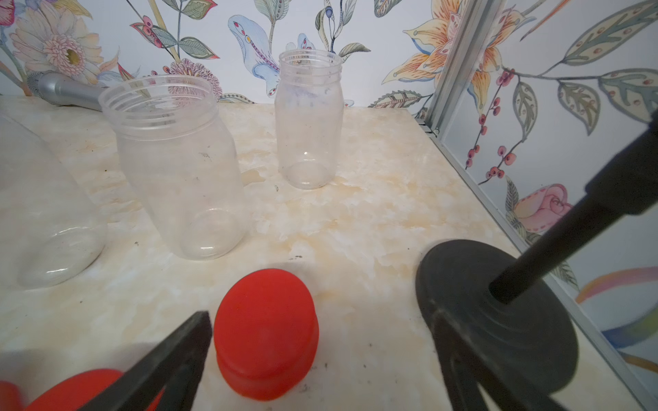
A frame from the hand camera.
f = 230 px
**Distance of point (x=275, y=143) from the lens? Reply in plain English.**
I'd estimate 34.8 cm.

**Distance of point (x=384, y=177) from the lens? Reply in plain English.**
I'd estimate 31.0 cm.

**Distance of point (x=362, y=216) from the lens? Reply in plain English.**
I'd estimate 25.8 cm.

**Distance of point (x=467, y=150) from the lens? Reply in plain English.**
I'd estimate 41.4 cm.

**Distance of point (x=484, y=365) from the lens? Reply in plain English.**
I'd estimate 6.8 cm.

**Distance of point (x=490, y=372) from the lens? Reply in plain English.**
I'd estimate 6.6 cm.

**Now find how far point (x=245, y=102) is from point (x=384, y=177). Reply in plain English.**
Estimated: 29.7 cm.

**How far are point (x=275, y=143) and point (x=362, y=216) from each other? Reply in plain English.**
Roughly 17.5 cm.

